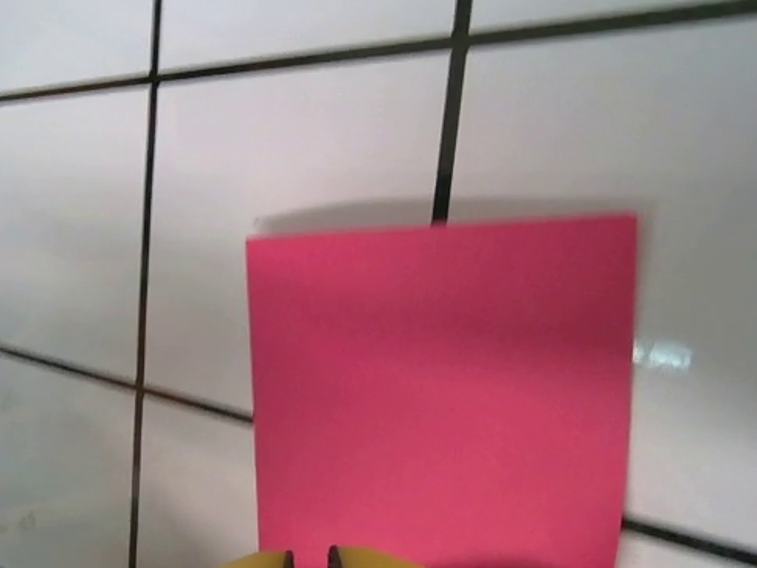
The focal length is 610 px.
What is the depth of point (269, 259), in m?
0.17
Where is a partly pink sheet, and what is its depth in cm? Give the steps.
Location: (442, 370)
Edges: (256, 424), (629, 424)
Size in the image = 629 - 256 = 373 px
True size: about 9.7 cm
Depth = focal length * true size / size in the image = 610 * 9.7 / 373 = 15.9 cm
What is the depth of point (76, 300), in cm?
22.3
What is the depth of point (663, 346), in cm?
12.1
